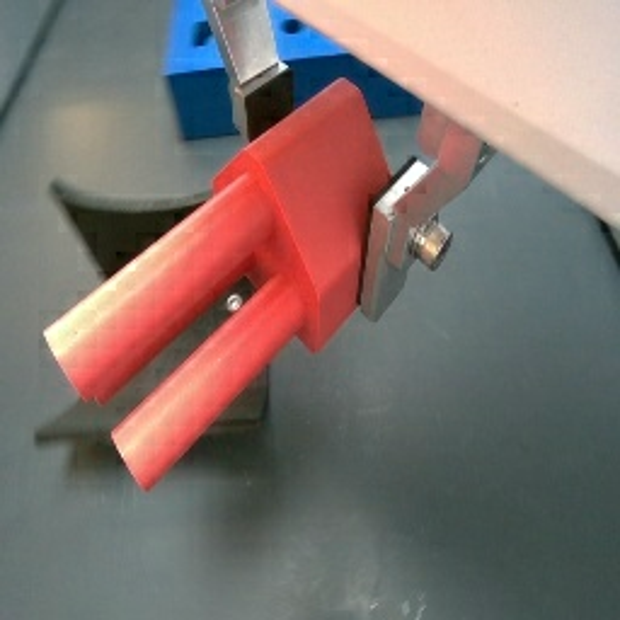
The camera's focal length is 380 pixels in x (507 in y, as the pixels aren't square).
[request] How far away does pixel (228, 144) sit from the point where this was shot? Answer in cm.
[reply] Around 33.9 centimeters
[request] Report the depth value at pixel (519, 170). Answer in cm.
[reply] Around 31.0 centimeters
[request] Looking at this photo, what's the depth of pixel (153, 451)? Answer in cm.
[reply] Around 10.2 centimeters
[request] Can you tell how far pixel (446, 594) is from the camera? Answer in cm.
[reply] Around 19.1 centimeters
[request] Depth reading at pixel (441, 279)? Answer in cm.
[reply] Around 26.9 centimeters
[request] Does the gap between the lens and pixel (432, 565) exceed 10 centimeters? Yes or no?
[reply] Yes
